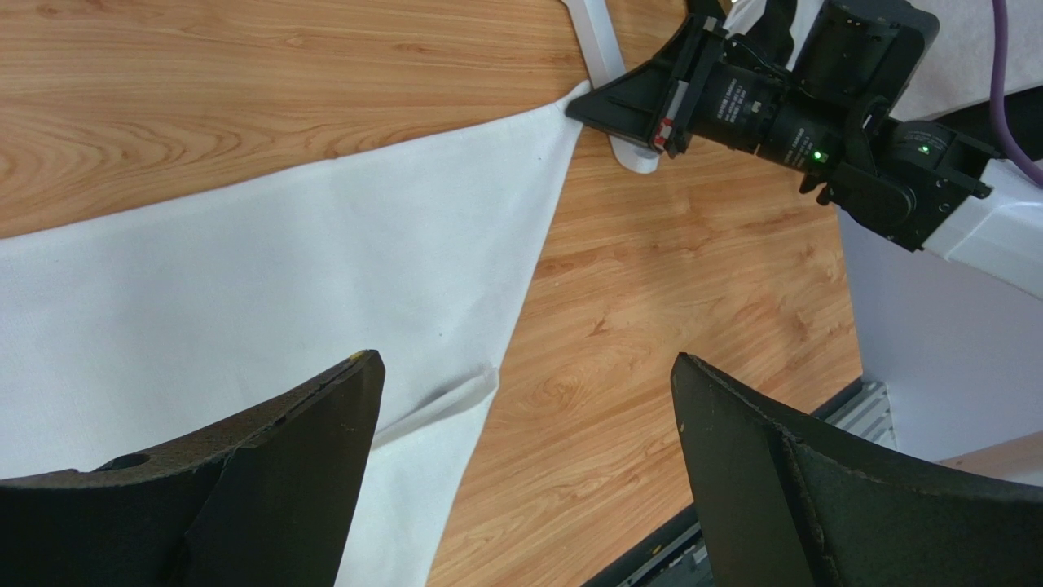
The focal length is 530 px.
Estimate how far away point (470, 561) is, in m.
0.384
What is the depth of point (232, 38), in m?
0.310
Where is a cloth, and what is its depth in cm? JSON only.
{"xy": [186, 302], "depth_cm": 28.8}
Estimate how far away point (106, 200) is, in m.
0.271
